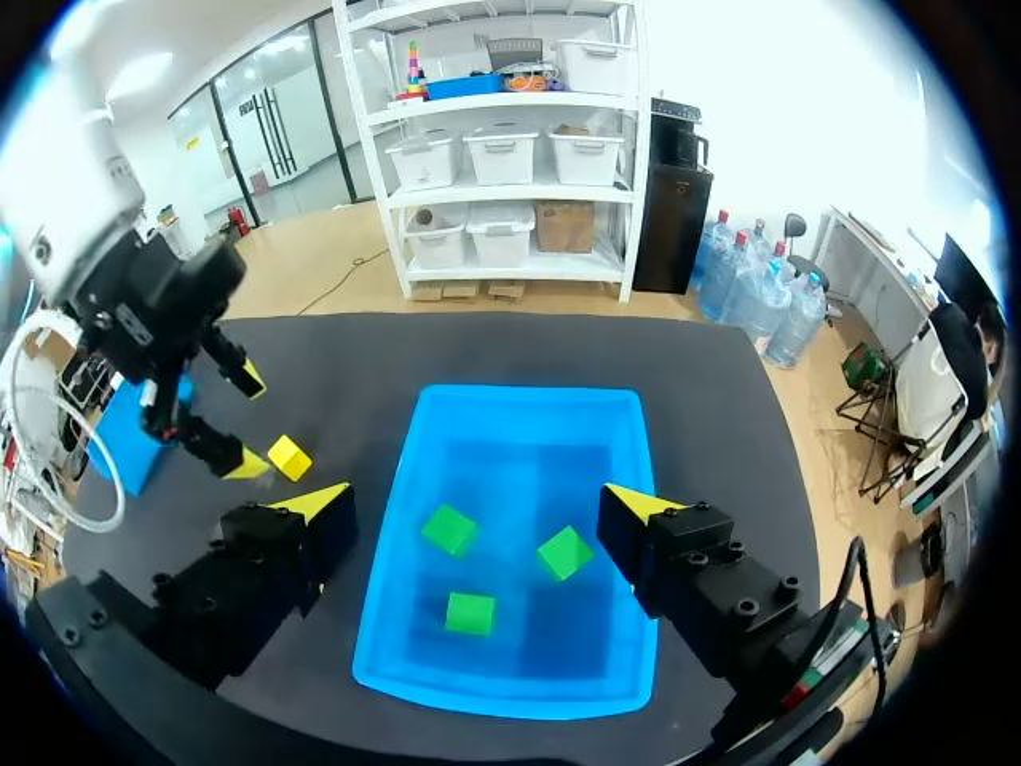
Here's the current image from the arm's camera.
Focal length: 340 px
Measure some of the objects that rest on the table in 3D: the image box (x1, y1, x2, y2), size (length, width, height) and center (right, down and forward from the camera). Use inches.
1. yellow cube: [268, 434, 313, 482], [1.3, 1.1, 1.1], [-8.6, 3.2, 11.1] in

